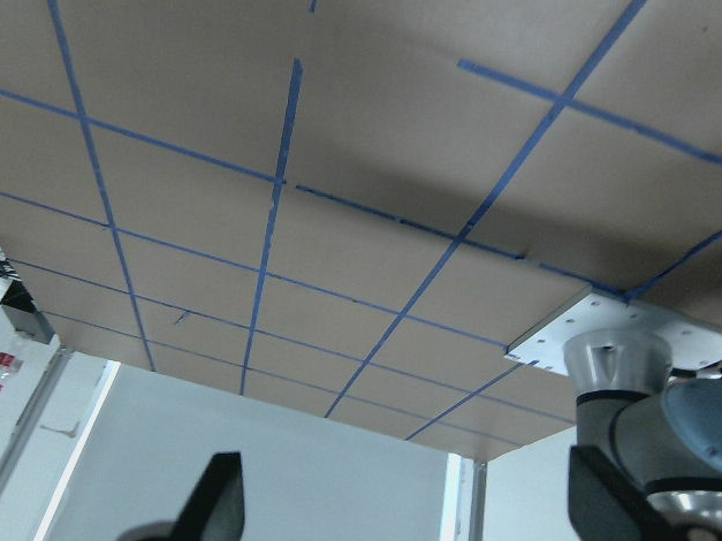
The distance separating the surface at column 304, row 15 and the surface at column 511, row 423 is roughly 40.3 in.
From the surface at column 371, row 129 to the surface at column 211, row 82 it is 6.7 in.
The camera sees the surface at column 73, row 464 at a depth of 88.8 in.
Along the viewing axis, the surface at column 235, row 170 lies beyond the surface at column 371, row 129 by 4.0 in.
